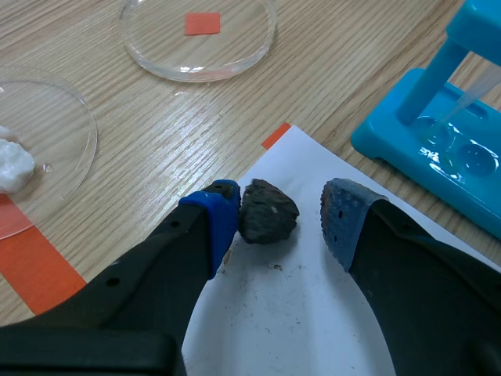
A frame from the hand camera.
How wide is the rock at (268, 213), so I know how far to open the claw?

1.0 inches

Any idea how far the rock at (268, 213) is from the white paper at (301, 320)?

1.7 inches

